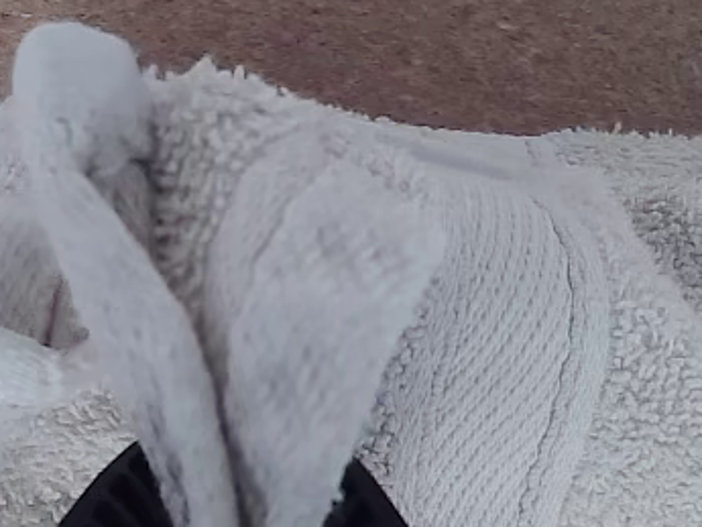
Depth to the towel seen at x=497, y=377, please.
[A] 0.171 m [B] 0.337 m
[A]
Is pixel x=692, y=106 at a shallower depth than pixel x=200, y=452?
[A] No [B] Yes
[A]
What is the distance between pixel x=597, y=80 and pixel x=631, y=49, measured point to point (m)?
0.010 m.
What's the camera depth reading for pixel x=593, y=334?
[A] 0.403 m [B] 0.617 m [C] 0.263 m [D] 0.172 m
[D]
distance camera pixel x=198, y=511
[A] 0.193 m [B] 0.126 m
[B]
